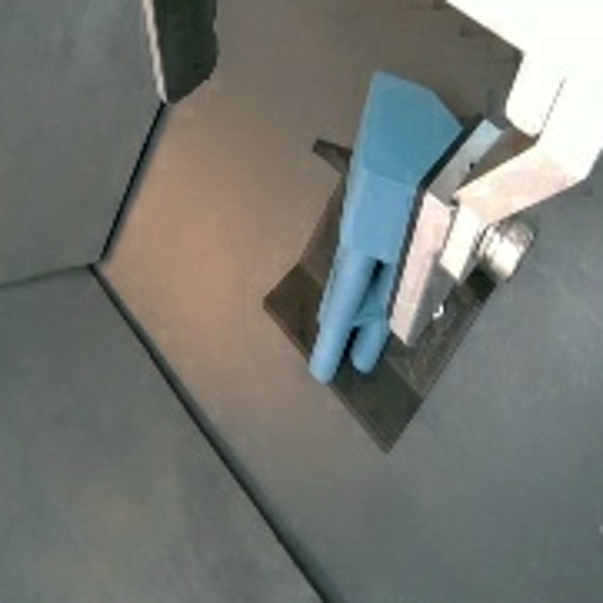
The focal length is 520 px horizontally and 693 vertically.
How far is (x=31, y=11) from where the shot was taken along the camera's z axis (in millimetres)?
402

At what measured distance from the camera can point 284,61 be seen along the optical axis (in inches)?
15.89

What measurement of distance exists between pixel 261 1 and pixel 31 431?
0.340m

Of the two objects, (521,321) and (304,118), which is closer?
(521,321)

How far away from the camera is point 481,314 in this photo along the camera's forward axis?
1.173ft

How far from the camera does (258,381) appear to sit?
43.8cm

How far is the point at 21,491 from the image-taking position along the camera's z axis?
42.7 centimetres

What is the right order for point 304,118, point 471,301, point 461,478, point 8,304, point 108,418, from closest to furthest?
point 471,301 → point 461,478 → point 304,118 → point 108,418 → point 8,304

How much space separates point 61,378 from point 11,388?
4.5 cm

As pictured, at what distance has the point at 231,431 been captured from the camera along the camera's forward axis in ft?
1.491

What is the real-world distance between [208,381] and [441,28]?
283 millimetres

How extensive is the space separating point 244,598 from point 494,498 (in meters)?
0.197

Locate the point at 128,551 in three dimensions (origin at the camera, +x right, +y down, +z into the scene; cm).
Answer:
(-14.1, 15.2, 41.8)

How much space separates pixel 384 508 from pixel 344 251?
177 mm

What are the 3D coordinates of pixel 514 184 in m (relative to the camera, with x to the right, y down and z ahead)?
(0.036, -0.015, 0.091)

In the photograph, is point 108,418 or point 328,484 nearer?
point 328,484

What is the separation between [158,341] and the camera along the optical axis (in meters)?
0.483

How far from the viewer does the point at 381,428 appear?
360 millimetres

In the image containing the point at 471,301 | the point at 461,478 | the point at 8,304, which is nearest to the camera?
the point at 471,301

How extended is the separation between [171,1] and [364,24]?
0.263m

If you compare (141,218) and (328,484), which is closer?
(328,484)

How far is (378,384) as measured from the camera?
1.223ft

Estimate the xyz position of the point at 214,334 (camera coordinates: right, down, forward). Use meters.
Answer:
(-0.076, 0.022, 0.453)
